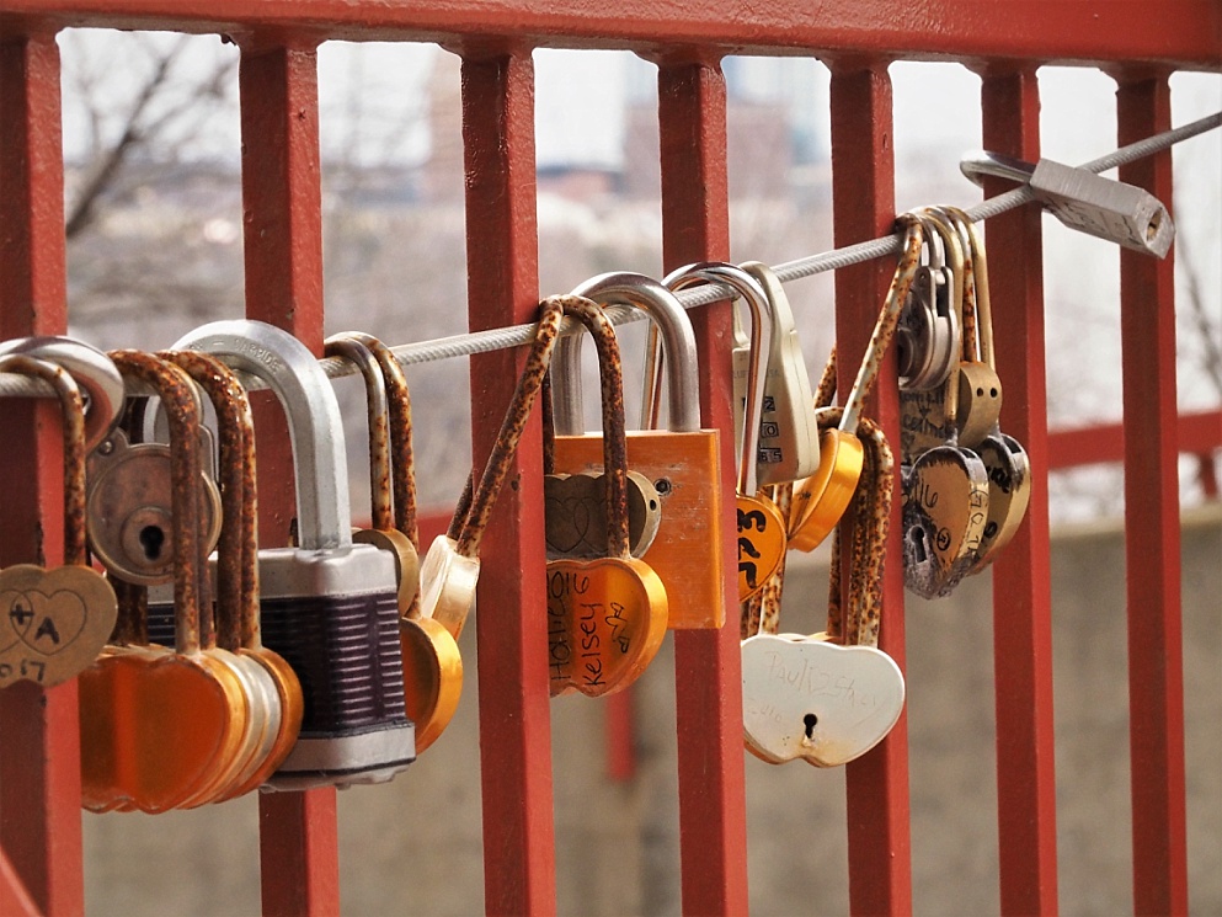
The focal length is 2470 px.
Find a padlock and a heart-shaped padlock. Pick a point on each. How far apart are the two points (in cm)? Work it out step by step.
Padlock: pixel (325, 580), depth: about 46.3 cm
Heart-shaped padlock: pixel (158, 687), depth: about 45.5 cm
Offset across the image: about 3.6 cm
Depth offset = 46.3 - 45.5 = 0.8 cm
Total distance = sqrt(offset across the image^2 + depth offset^2) = sqrt(3.6^2 + 0.8^2) = 3.7 cm
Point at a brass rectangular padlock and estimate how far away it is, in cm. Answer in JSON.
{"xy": [658, 453], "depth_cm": 54.0}
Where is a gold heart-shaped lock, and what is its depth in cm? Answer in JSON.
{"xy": [611, 585], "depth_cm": 52.4}
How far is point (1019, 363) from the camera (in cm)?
63.3
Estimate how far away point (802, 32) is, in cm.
55.2
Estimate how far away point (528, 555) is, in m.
0.524
